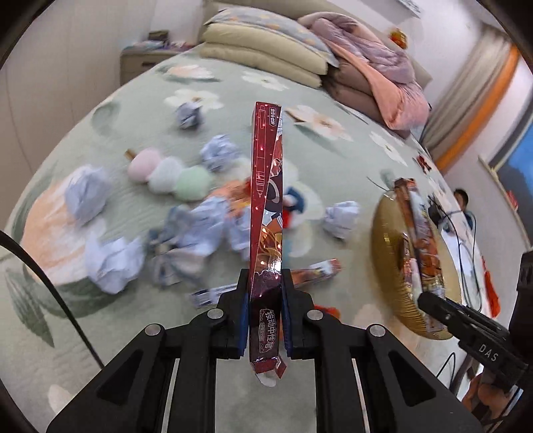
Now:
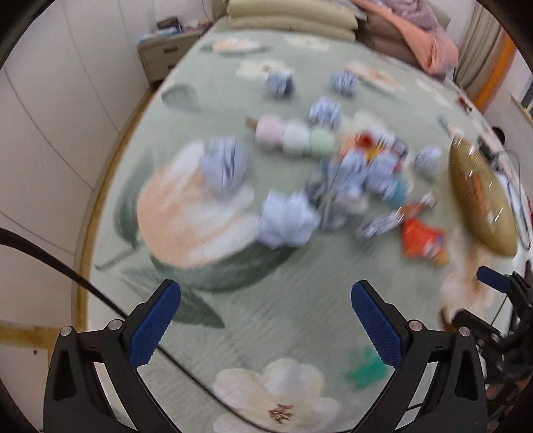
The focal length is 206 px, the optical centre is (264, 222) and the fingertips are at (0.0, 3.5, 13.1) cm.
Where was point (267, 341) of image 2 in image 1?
[87, 373]
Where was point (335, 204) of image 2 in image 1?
[167, 256]
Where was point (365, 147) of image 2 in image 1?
[245, 195]
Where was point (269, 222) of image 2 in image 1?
[86, 261]
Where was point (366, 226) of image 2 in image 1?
[204, 291]
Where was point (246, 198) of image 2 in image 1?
[96, 232]
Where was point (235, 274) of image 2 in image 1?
[68, 303]
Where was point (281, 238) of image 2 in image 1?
[96, 281]
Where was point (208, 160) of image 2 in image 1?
[71, 187]
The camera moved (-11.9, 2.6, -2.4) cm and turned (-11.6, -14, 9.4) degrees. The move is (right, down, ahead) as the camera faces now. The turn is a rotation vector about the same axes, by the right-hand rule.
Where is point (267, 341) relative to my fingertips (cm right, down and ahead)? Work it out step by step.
In image 1: (87, 373)
Lens distortion: too large to triangulate
Estimated depth ≈ 17.9 cm
Right of the camera ≈ 0.4 cm
Down from the camera ≈ 11.7 cm
Offset = (right, down, depth) − fingertips = (0.4, 11.7, 17.9) − (0.0, 3.5, 13.1) = (0.4, 8.2, 4.8) cm
Would closing now pinch that exact spot? no
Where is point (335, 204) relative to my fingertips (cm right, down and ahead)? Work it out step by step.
In image 1: (167, 256)
Lens distortion: too large to triangulate
Estimated depth ≈ 21.4 cm
Right of the camera ≈ 7.8 cm
Down from the camera ≈ -2.0 cm
Offset = (right, down, depth) − fingertips = (7.8, -2.0, 21.4) − (0.0, 3.5, 13.1) = (7.8, -5.5, 8.3) cm
Would closing now pinch that exact spot? no
